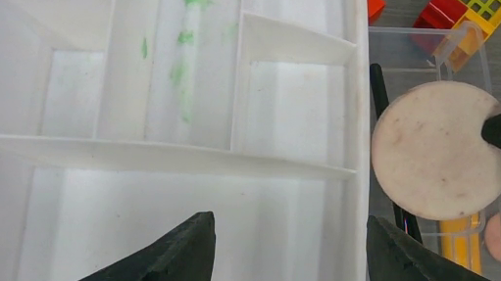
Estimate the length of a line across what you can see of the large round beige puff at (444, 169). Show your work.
True size: about 8.5 cm
Endpoints: (426, 84), (455, 217)
Apparent size = sqrt((455 - 426)^2 + (217 - 84)^2) = 136 px
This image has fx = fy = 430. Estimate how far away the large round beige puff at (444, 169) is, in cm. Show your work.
Distance from the camera = focal length * true size / apparent size = 430 * 8.5 / 136 = 26.9 cm
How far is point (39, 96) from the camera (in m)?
0.213
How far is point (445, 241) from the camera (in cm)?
40.2
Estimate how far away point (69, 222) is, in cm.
20.2
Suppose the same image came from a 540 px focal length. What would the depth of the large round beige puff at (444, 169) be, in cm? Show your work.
Distance from the camera = focal length * true size / apparent size = 540 * 8.5 / 136 = 33.8 cm
